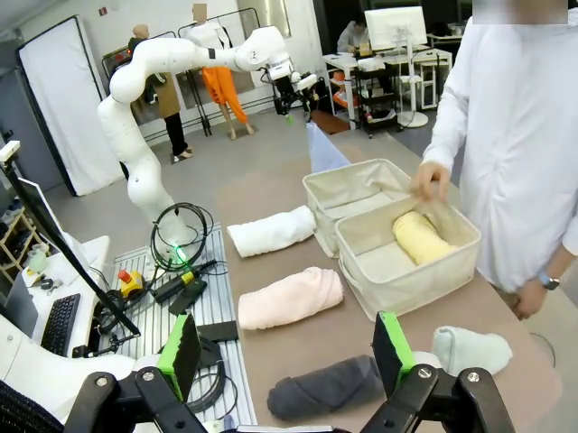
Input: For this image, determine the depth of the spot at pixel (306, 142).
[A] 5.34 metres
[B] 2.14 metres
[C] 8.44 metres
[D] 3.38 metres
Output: D
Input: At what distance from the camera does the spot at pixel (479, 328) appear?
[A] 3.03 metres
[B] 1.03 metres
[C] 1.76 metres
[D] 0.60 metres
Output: D
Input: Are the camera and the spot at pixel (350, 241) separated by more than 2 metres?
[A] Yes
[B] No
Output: B
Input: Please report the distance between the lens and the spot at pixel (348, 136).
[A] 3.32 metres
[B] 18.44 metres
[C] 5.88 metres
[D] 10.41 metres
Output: A
